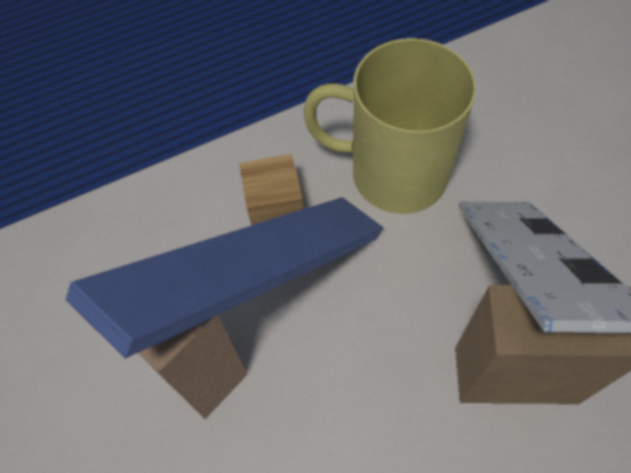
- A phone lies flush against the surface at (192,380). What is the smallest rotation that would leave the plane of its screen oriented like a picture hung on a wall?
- 0 degrees.
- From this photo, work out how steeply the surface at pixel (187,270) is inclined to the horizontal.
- 40 degrees.
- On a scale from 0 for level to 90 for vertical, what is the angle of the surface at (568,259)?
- 44 degrees.
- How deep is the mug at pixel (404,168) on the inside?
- 4.1 inches.
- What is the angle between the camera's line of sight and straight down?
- 28 degrees.
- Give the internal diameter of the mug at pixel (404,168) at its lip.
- 3.2 inches.
